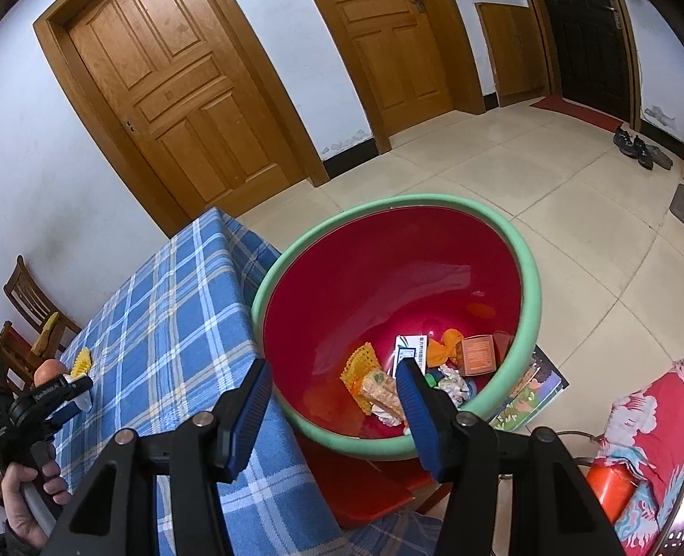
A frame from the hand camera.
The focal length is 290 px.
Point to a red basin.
<406, 267>
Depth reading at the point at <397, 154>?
Approximately 156.9cm
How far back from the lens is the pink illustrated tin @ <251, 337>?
Not in this picture
